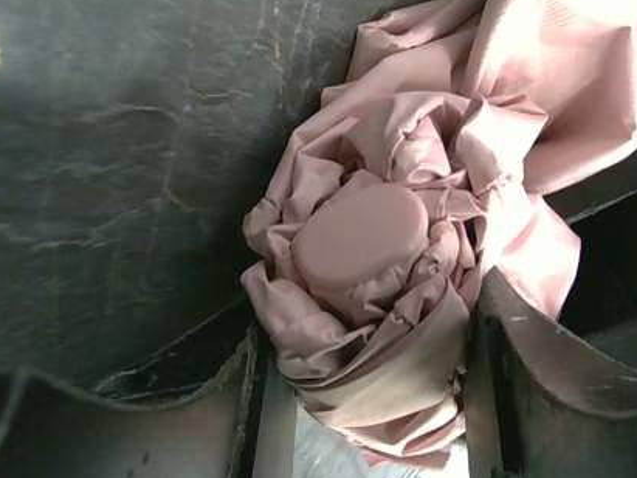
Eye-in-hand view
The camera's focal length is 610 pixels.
**What's the distance from my viewpoint to the spot at (58, 373)?**
Roughly 97 millimetres

**In this picture, how far from the camera is the spot at (213, 128)?**
Roughly 104 millimetres

**Does the gap between the lens and the spot at (523, 104) exceed 57 millimetres?**
Yes

**From where this photo was taken, how far away is the spot at (110, 289)?**
Roughly 99 millimetres

**Say how much deeper the spot at (636, 197) sits than the spot at (506, 376).**
Roughly 99 millimetres

**Camera distance of the spot at (422, 294)?**
Roughly 99 millimetres

